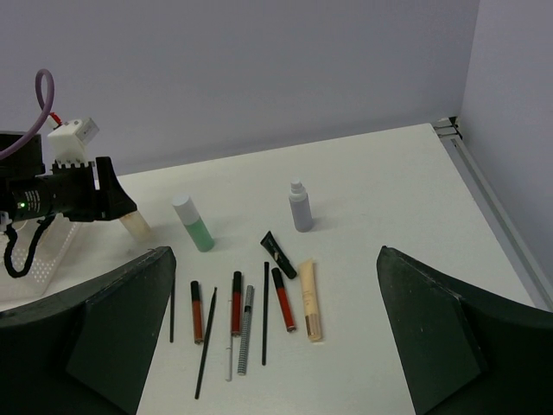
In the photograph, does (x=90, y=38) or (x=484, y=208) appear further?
(x=90, y=38)

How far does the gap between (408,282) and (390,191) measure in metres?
0.513

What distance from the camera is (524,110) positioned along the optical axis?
1.612ft

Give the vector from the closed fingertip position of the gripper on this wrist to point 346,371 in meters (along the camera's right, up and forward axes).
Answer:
(0.087, -0.177, 0.256)

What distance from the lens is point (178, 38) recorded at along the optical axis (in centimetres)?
63.4

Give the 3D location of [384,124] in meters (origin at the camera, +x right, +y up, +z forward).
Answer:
(0.249, 0.184, 0.758)

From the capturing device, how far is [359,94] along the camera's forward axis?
0.709 metres

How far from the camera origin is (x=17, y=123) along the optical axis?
78.4 centimetres

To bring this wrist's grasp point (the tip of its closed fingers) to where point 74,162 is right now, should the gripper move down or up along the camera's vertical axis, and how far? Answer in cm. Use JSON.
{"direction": "up", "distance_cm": 8.5}

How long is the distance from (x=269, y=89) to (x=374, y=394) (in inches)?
22.57

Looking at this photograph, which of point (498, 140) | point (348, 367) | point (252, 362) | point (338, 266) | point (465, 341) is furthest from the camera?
point (498, 140)

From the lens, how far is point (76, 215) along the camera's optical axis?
0.519 m

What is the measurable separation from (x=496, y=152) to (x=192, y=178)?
59.5 cm

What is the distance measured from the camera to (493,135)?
1.927 ft

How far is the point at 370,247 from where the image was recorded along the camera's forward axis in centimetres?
52.4

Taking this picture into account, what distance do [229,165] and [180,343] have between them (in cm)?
40.5

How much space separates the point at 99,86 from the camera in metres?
0.709

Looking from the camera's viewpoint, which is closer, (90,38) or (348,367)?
(348,367)

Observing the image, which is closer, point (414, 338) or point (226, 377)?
point (414, 338)

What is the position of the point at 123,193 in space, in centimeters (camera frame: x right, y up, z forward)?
(-24.2, 2.1, 54.7)

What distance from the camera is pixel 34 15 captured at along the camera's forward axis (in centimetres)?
61.2

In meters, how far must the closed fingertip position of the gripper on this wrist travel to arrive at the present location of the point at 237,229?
0.472

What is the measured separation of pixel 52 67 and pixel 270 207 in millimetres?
529

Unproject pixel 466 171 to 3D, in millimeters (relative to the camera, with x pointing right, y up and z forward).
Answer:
(350, 63, 613)

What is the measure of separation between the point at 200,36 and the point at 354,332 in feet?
1.869

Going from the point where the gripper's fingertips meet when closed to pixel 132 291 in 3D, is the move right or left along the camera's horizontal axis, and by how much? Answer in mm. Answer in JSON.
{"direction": "left", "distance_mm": 45}

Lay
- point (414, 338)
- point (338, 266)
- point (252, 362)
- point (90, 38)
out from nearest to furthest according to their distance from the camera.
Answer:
point (414, 338), point (252, 362), point (338, 266), point (90, 38)
